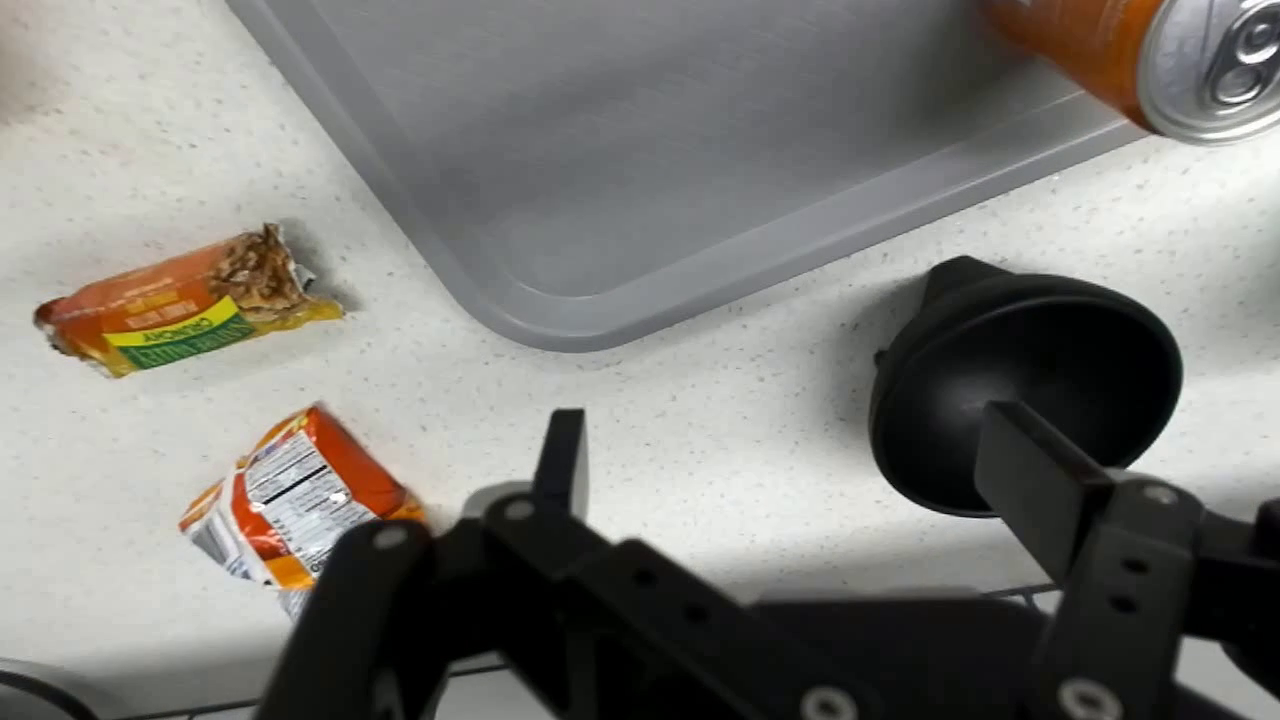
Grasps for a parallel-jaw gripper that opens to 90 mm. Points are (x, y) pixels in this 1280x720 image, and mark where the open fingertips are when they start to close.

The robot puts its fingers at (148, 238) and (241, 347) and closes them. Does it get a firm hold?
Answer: Yes

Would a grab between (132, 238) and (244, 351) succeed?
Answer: Yes

